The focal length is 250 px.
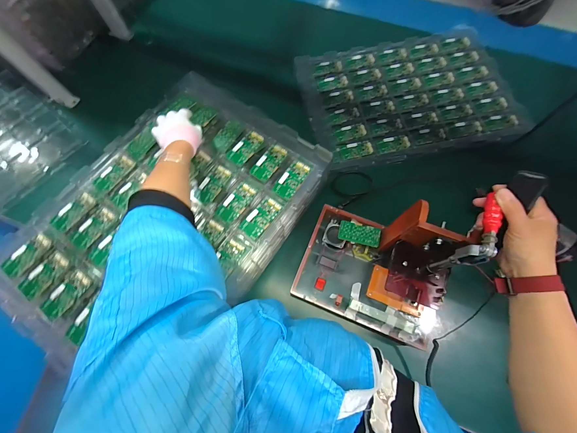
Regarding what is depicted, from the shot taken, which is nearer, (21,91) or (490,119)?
(490,119)

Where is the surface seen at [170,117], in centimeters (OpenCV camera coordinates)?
(-25.3, -21.3, 54.3)

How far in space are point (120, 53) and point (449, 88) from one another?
1.136 meters

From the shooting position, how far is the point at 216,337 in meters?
0.206

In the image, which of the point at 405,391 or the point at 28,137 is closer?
the point at 405,391

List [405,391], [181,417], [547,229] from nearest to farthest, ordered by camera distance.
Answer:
[181,417]
[405,391]
[547,229]

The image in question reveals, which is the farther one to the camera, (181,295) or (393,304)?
(393,304)

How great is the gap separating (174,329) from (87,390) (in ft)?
0.193

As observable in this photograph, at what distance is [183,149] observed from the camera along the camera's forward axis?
48.0 cm

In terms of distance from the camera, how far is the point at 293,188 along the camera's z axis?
574 mm

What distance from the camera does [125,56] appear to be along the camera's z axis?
91.4cm

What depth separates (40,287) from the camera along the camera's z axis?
0.503 meters

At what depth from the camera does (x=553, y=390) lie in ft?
0.923

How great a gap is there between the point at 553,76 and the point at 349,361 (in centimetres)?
98.8

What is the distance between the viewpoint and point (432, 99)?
80.8 cm

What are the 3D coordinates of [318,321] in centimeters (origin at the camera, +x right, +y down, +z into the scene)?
(3.8, 13.5, 32.4)

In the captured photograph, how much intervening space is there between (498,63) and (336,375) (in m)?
1.061

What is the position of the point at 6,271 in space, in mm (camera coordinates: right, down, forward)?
(-569, 110, 509)

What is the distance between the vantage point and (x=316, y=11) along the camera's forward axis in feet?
3.299

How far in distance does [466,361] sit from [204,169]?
77.3cm

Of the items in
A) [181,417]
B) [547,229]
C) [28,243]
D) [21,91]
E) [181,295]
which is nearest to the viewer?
[181,417]

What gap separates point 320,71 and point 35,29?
2.836 feet

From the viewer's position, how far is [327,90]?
2.733 ft
